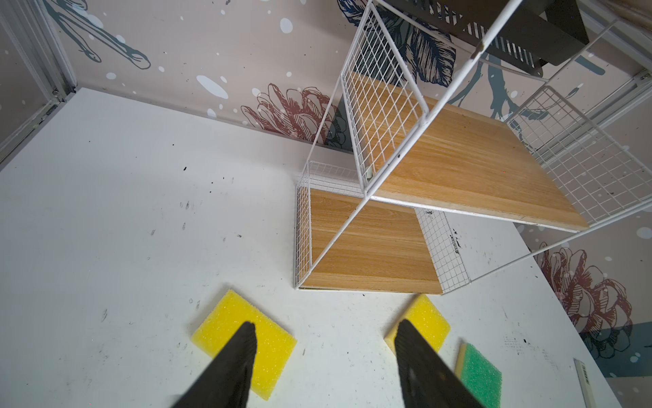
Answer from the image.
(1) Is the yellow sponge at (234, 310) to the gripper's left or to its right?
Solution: left
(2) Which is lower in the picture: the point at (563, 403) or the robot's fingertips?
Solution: the point at (563, 403)
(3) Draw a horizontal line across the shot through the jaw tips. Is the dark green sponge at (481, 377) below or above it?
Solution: below
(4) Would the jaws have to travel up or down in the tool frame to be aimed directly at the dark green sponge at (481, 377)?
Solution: down
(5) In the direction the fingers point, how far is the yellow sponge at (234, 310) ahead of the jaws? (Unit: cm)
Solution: approx. 14.9 cm
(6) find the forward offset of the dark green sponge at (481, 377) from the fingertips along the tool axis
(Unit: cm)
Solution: approx. 14.8 cm
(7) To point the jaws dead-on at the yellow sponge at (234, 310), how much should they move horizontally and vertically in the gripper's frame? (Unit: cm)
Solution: left by 11.7 cm; down by 17.1 cm
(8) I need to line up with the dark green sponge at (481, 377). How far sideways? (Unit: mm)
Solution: right by 258 mm
